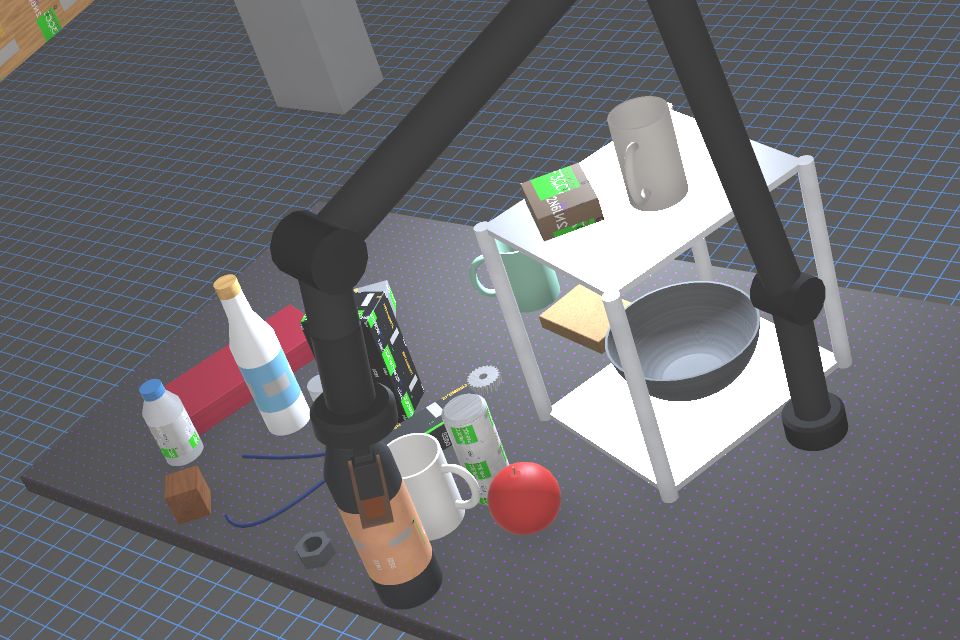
**Question:** Please tell me whether the box at pixel <579, 318> or point <715, 116> is farther from the camera. Answer in a sentence.
**Answer:** In this photo, of the box at pixel <579, 318> and point <715, 116>, the more distant one is the box at pixel <579, 318>.

**Question:** Looking at this photo, what's the depth of the bottle at pixel <262, 362>? Report lengths in feet. Answer in a sentence.
**Answer:** The camera is separated from the bottle at pixel <262, 362> by 6.6 feet.

**Question:** What's the 3D distance the box at pixel <579, 318> to the bottle at pixel <262, 362>? Report lengths in feet. Answer in a sentence.
**Answer:** A straight line from the box at pixel <579, 318> to the bottle at pixel <262, 362> would be 1.3 feet long.

**Question:** How far is the block at pixel <187, 495> from where the picture was taken? Report lengths in feet. Answer in a sentence.
**Answer:** By my estimate, the block at pixel <187, 495> is 6.5 feet from the camera.

**Question:** How much distance separates the camera from the gear at pixel <484, 380>? Report lengths in feet. Answer in a sentence.
**Answer:** The distance from the camera to the gear at pixel <484, 380> is 6.6 feet.

**Question:** point <70, 481> or point <912, 85> nearer to camera
Answer in a sentence.
**Answer:** Checking point <70, 481> against point <912, 85>, the one with less depth is point <70, 481>.

